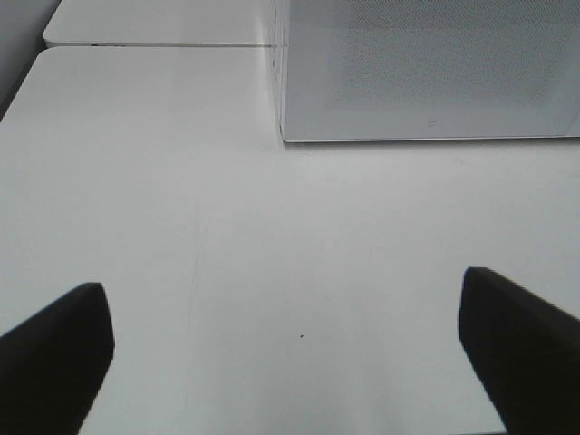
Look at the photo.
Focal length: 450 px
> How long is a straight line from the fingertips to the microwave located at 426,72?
Approx. 41.3 cm
